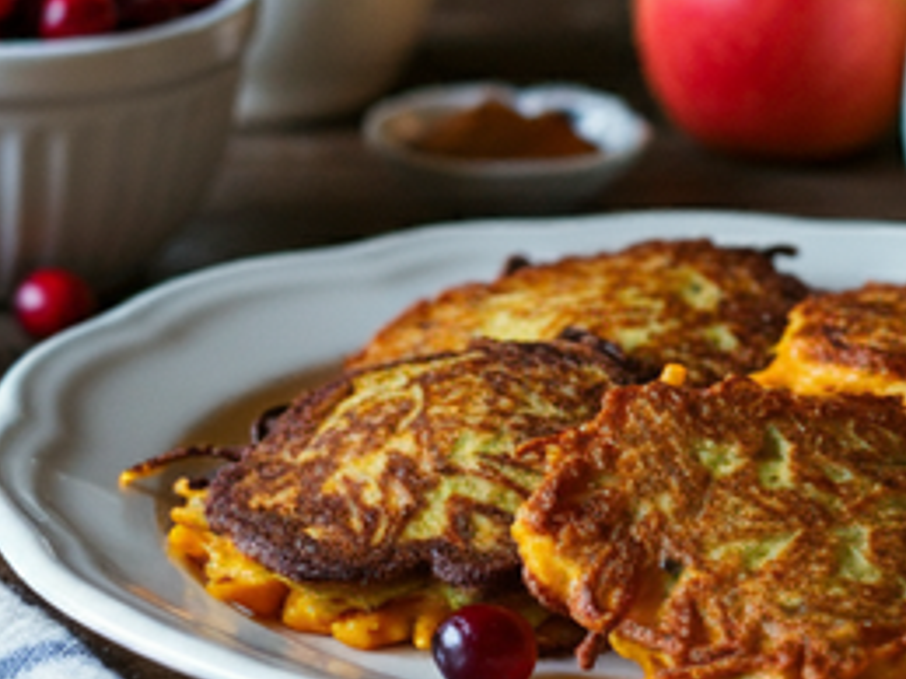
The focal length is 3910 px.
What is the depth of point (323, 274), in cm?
79.0
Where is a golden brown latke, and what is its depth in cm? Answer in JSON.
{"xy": [823, 561], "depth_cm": 64.8}
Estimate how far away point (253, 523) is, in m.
0.666
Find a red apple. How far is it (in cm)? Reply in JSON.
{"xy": [774, 8], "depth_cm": 91.1}
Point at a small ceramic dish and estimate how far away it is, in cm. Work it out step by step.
Pixel: (515, 173)
Edges: (369, 145), (645, 148)
Size in pixels = √((645 − 369)² + (148 − 145)²) = 276 px
True size ≈ 6.2 cm
Depth = focal length × true size / size in pixels = 3910 × 6.2 / 276 = 87.8 cm
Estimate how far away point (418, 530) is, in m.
0.661
